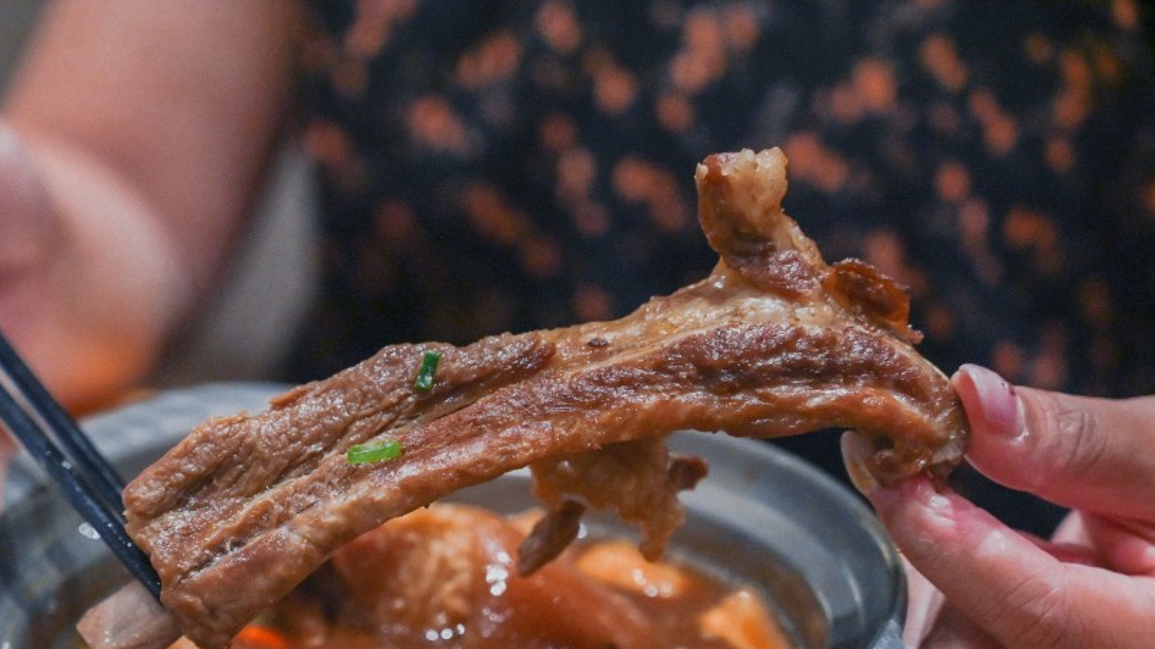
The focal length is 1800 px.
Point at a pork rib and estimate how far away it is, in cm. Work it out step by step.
Position in the image: (543, 416)
Edge pixels: (82, 625), (903, 308)
Size in the image = √((903 − 82)² + (625 − 308)²) = 880 px
Real size ≈ 17.4 cm
Depth = focal length × real size / size in the image = 1800 × 17.4 / 880 = 35.6 cm
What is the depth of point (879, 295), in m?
0.36
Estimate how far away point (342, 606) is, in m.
0.43
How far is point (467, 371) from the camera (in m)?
0.36
